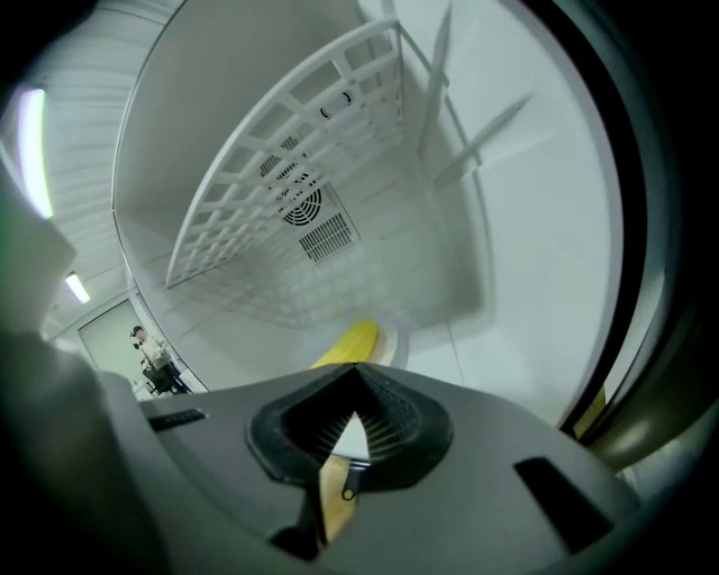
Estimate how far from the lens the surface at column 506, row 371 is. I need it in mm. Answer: Approximately 112 millimetres.
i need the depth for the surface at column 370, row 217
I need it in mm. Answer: Approximately 229 millimetres.
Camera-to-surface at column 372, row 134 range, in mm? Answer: Approximately 139 millimetres.
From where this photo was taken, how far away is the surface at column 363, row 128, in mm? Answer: Approximately 123 millimetres.
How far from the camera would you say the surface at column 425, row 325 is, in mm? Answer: Approximately 233 millimetres.
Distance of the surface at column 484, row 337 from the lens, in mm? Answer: Approximately 156 millimetres.
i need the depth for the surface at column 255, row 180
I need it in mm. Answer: Approximately 117 millimetres.
